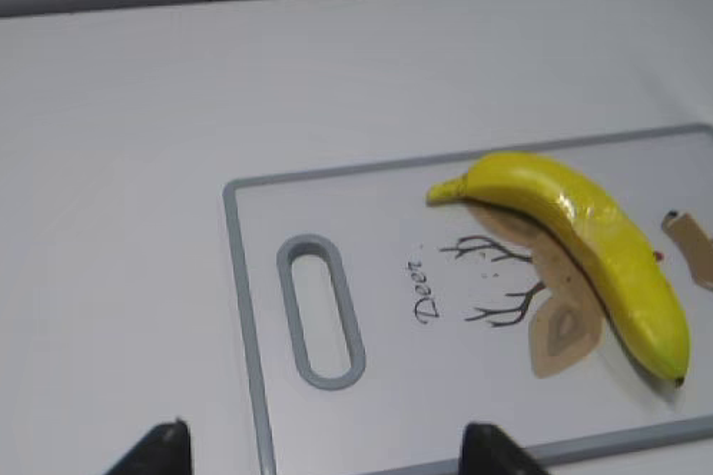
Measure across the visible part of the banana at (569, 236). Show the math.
Real span ≈ 16.0 cm
Edge pixels: (474, 164), (688, 327)
Span in pixels = √((688 - 474)² + (327 - 164)²) = 269 px
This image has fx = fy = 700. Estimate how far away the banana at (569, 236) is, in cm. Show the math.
Distance = focal length × real span / span in pixels = 700 × 16.0 / 269 = 41.6 cm
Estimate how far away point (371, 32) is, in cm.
59.1
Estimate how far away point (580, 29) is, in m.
0.59
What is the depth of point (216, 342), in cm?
41.3
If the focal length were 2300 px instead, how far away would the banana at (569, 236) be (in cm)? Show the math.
Distance = focal length × real span / span in pixels = 2300 × 16.0 / 269 = 136.8 cm
